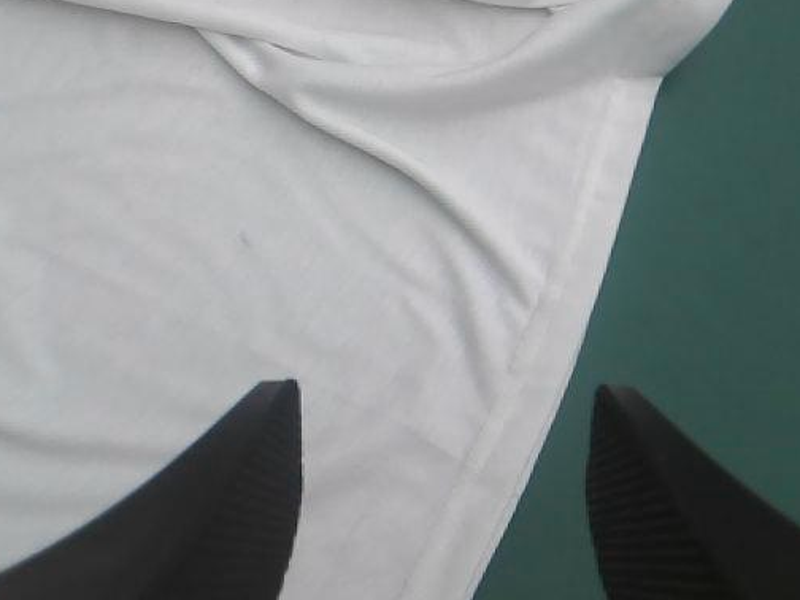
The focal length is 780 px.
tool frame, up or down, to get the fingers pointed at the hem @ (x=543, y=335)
In gripper coordinates, pointing straight at the hem @ (x=543, y=335) requires the gripper to move down.
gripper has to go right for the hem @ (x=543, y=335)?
Yes
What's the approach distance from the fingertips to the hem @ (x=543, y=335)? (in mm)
Only counting the approach direction, the hem @ (x=543, y=335) is forward of the fingertip plane by 181 mm.
